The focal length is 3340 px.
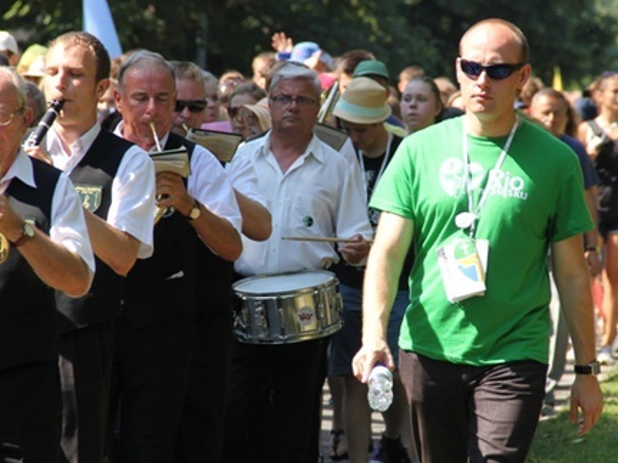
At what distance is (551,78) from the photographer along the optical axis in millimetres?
79645

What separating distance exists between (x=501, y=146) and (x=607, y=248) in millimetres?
16420

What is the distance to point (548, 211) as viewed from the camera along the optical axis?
36.8 feet

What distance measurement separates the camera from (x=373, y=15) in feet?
198

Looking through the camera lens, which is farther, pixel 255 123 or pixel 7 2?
pixel 7 2

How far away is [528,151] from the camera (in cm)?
1126

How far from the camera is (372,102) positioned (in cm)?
1840

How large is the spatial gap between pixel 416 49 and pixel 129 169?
49198 millimetres

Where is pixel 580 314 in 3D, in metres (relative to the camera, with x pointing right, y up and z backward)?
(0.92, -0.28, -11.34)

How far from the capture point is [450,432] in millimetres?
11263

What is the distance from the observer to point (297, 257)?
1593cm

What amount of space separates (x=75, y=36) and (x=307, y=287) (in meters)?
3.64

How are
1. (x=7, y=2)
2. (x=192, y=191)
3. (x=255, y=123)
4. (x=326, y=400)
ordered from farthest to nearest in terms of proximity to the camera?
1. (x=7, y=2)
2. (x=326, y=400)
3. (x=255, y=123)
4. (x=192, y=191)

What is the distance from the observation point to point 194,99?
15.5 m

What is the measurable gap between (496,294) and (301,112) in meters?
4.97

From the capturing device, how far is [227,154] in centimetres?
1414

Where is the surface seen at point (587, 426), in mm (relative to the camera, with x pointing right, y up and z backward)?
(949, -665, -11386)

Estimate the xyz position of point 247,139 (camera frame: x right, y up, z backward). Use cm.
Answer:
(-34, 51, -1848)

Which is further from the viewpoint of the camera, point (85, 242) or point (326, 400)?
point (326, 400)

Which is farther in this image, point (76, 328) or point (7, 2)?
point (7, 2)

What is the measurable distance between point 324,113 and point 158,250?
22.2 ft

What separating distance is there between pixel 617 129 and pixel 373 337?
16.3 meters

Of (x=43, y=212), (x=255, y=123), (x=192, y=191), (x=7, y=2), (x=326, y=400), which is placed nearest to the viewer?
(x=43, y=212)
